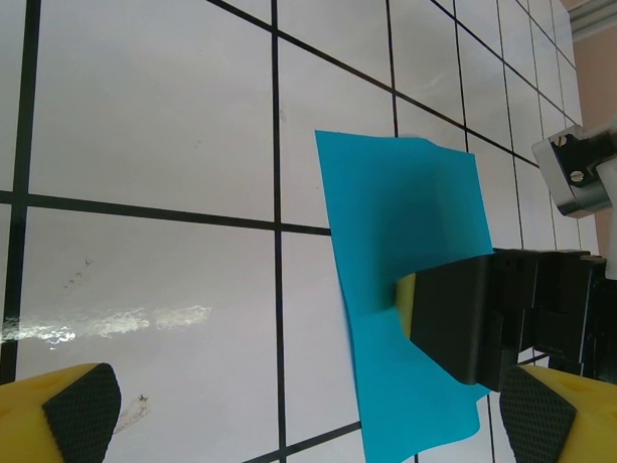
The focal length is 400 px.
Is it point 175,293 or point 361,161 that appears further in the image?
point 361,161

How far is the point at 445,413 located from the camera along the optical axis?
0.260 meters

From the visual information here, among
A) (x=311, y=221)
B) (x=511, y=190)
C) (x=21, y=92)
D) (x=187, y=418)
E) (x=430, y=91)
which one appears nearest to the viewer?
(x=21, y=92)

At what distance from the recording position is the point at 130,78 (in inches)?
5.83

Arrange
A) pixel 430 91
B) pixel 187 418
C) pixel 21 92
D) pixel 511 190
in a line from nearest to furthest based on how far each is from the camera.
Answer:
pixel 21 92
pixel 187 418
pixel 430 91
pixel 511 190

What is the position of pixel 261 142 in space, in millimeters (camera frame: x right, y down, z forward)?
(-22, -42, 186)

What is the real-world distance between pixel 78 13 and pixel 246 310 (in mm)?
127

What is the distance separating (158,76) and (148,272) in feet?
0.251

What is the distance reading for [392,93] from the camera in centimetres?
26.6

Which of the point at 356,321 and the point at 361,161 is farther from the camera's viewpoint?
the point at 361,161

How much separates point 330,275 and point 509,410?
122mm

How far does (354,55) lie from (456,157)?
0.409ft

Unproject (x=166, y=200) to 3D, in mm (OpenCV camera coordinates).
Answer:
(-54, -12, 151)

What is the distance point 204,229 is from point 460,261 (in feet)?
0.385

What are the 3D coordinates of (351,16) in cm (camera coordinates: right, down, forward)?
(2.7, -13.3, 24.7)

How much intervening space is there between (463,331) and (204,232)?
124 millimetres

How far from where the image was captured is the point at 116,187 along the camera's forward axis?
14.0 centimetres

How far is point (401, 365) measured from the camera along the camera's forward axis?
9.27 inches

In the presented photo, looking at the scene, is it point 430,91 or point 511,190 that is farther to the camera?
point 511,190

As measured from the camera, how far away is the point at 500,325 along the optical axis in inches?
6.89

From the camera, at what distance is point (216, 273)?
16.2 cm

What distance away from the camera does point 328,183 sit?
21.3cm

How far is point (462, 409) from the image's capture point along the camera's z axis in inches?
10.65
